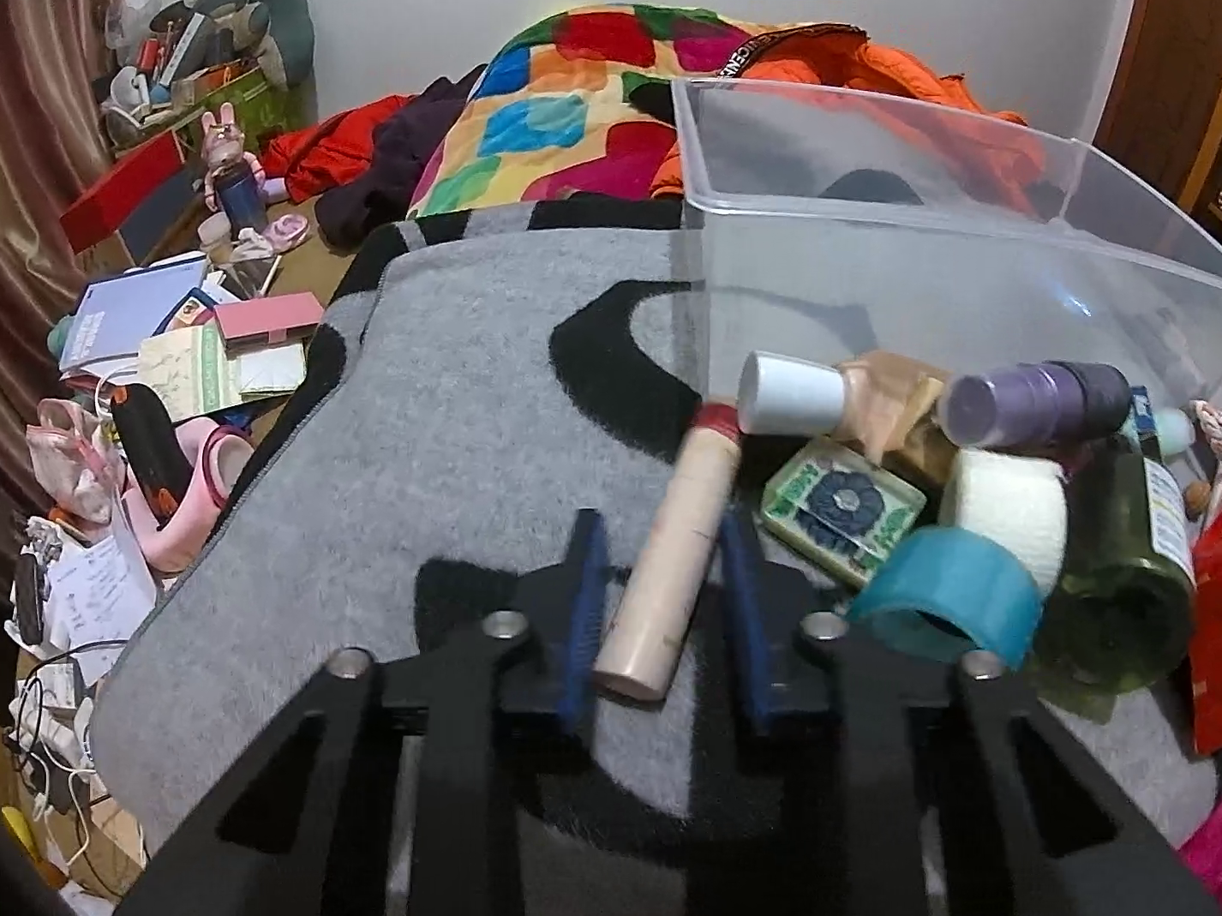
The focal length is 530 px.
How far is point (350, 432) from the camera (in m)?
0.150
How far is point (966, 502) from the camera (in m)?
0.092
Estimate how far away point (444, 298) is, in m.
0.203
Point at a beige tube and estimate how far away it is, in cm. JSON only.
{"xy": [645, 638], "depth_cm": 9.3}
